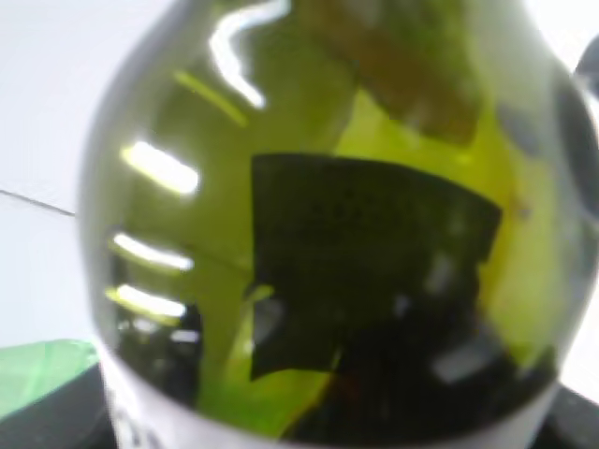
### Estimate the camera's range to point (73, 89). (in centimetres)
37.1 cm

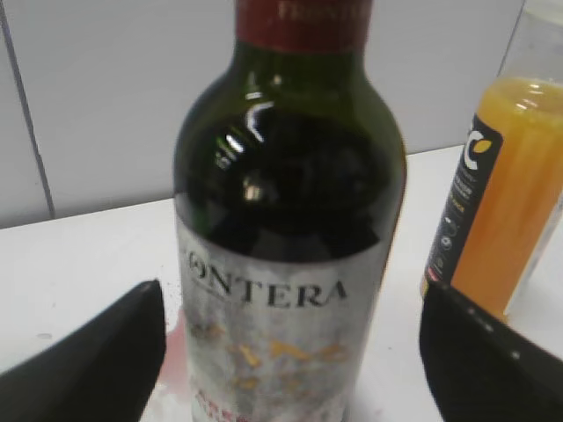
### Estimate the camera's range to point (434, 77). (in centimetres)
39.2 cm

